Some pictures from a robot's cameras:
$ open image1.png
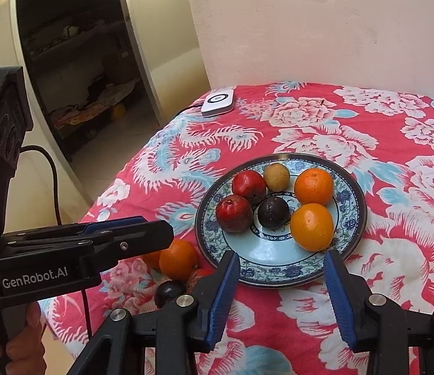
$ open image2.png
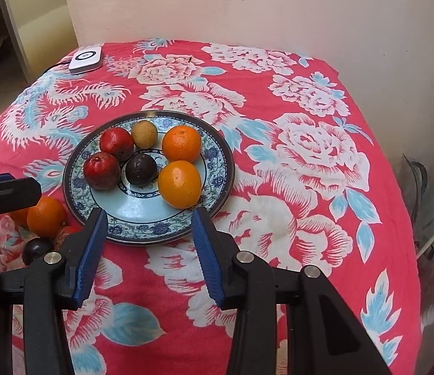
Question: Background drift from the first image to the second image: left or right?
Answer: left

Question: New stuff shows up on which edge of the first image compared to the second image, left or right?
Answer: left

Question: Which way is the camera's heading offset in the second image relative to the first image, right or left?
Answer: right

